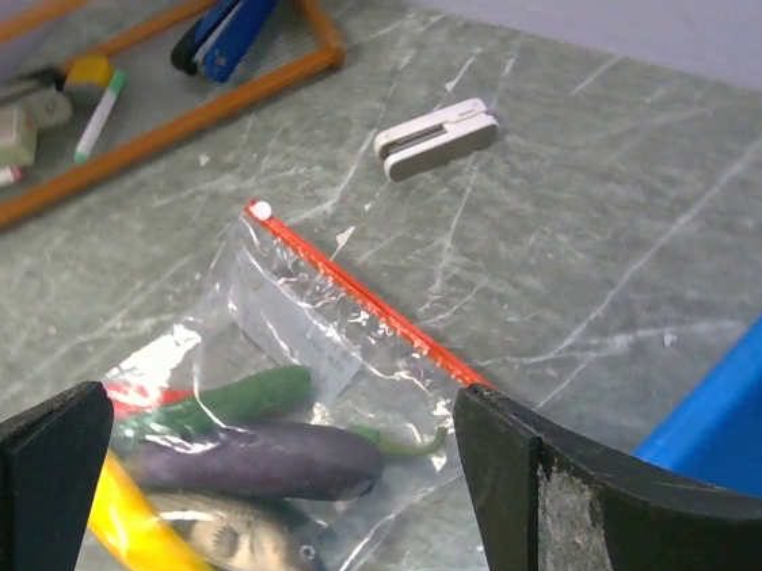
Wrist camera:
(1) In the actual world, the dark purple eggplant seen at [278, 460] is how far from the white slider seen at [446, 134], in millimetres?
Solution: 314
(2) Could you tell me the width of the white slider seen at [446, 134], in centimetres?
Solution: 4.5
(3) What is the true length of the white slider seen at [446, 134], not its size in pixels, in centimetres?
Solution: 10.3
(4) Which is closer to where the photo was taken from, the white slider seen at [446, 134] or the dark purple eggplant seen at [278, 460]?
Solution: dark purple eggplant
